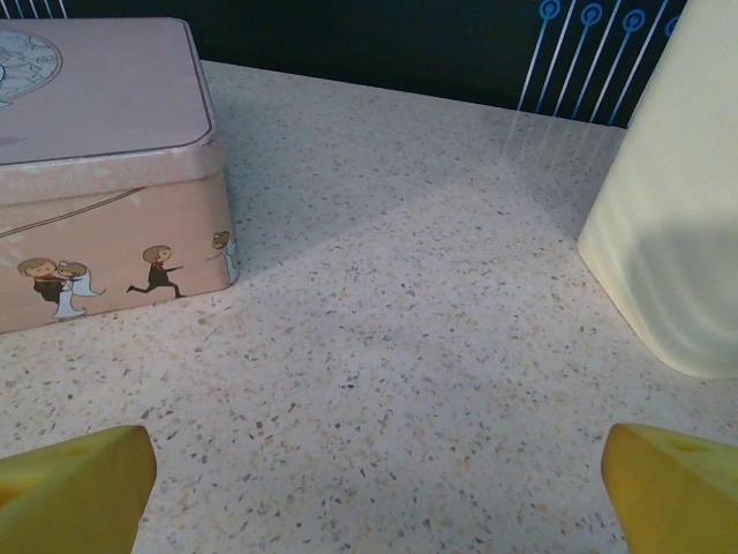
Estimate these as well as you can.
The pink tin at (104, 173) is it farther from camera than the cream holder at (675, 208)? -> No.
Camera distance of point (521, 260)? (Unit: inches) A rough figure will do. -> 11 in.
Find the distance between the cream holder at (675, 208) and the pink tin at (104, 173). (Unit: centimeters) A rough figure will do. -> 25 cm.
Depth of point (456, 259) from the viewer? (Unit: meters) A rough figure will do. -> 0.28 m.
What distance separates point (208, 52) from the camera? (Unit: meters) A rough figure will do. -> 0.49 m.
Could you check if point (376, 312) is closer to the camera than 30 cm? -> Yes.
